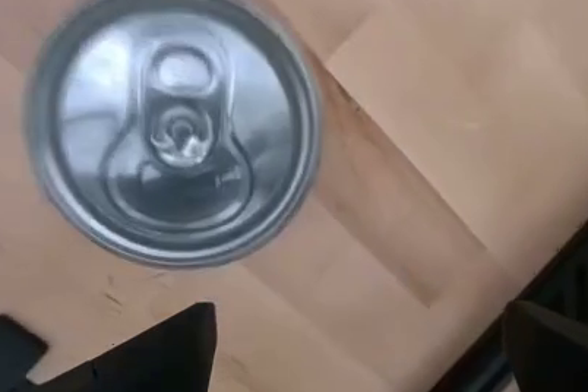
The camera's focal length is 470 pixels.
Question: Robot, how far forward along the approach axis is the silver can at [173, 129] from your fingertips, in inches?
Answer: About 4.2 inches, forward only.

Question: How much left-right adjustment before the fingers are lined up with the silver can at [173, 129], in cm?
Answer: Estimate: 7.4 centimetres left.

